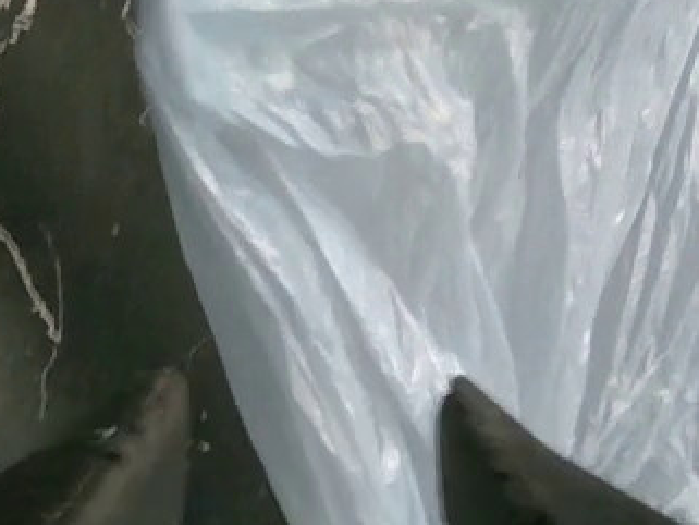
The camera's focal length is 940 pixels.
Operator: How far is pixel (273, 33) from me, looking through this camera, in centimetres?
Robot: I'd estimate 20.2 cm.
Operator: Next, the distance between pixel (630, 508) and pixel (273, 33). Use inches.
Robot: About 5.5 in, straight-line.
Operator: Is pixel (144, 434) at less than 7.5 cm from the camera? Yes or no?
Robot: No.
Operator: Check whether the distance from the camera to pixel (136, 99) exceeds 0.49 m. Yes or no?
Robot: No.
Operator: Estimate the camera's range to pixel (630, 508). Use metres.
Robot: 0.089 m, roughly.
